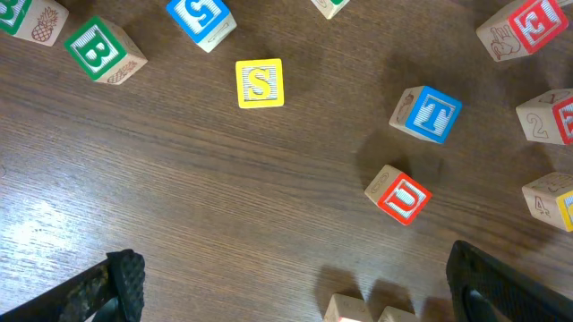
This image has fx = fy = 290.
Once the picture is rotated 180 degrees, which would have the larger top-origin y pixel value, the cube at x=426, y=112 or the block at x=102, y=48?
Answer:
the block
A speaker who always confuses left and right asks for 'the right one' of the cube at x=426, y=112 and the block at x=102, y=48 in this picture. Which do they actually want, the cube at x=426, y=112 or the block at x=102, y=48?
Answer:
the block
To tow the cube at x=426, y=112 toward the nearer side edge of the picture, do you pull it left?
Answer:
no
